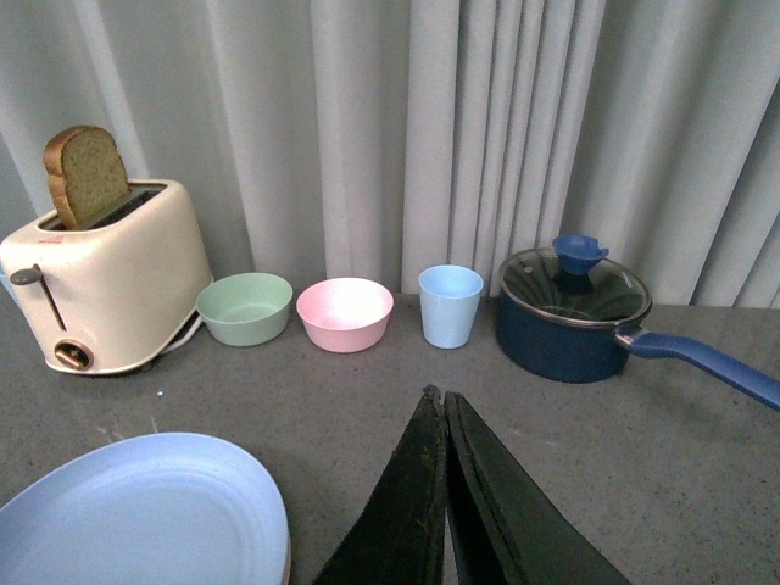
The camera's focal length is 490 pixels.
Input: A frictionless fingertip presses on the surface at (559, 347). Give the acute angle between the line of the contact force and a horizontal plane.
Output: 4 deg
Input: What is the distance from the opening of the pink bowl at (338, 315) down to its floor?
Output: 4 cm
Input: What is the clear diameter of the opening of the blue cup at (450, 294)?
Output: 7 cm
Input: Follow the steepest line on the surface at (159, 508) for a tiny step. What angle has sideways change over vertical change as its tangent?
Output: 84 deg
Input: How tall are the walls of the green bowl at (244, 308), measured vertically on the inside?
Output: 4 cm
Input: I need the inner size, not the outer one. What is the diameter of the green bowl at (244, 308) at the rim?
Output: 11 cm
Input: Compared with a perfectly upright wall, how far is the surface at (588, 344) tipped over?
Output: 4 deg
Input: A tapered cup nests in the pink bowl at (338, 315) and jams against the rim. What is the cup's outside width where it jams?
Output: 11 cm
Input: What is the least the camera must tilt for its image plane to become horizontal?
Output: 59 deg
